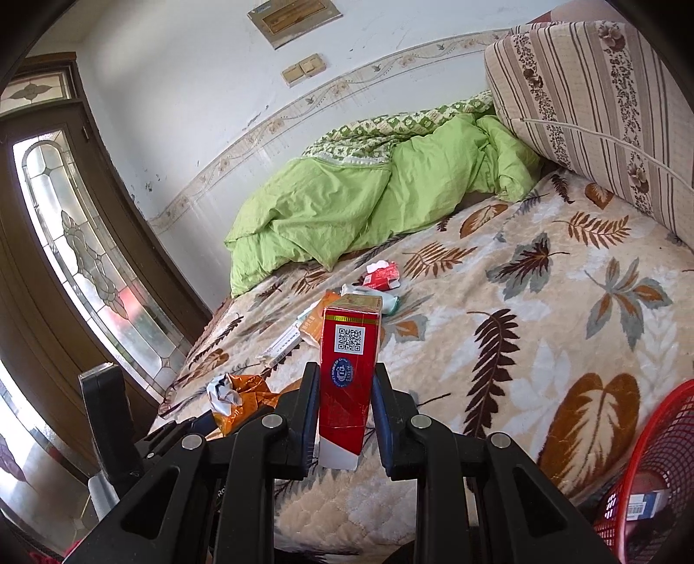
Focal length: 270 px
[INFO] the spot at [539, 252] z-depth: 35.1 cm
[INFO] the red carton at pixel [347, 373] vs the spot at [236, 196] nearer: the red carton at pixel [347, 373]
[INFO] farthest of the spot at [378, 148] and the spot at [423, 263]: the spot at [378, 148]
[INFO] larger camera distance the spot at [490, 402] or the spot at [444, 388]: the spot at [444, 388]
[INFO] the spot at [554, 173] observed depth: 52.9 cm
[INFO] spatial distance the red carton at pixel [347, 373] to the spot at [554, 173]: 85.3 cm
